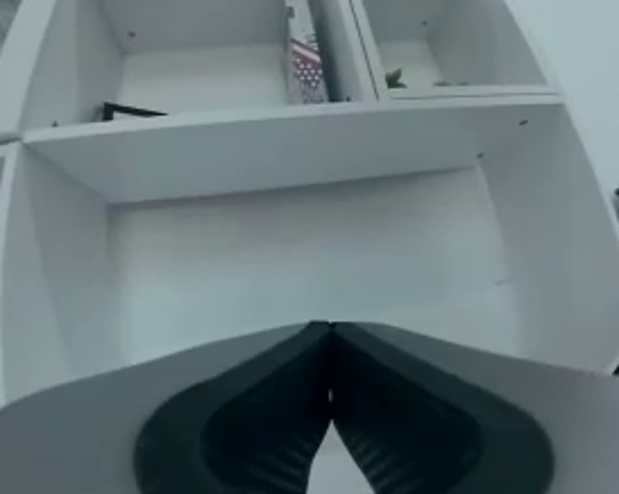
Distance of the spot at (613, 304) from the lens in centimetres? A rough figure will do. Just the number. 38
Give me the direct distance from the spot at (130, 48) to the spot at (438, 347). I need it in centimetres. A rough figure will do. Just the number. 73
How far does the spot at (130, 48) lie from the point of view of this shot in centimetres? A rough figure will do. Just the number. 56
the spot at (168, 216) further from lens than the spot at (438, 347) yes
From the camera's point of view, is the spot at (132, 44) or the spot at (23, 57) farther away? spot at (132, 44)
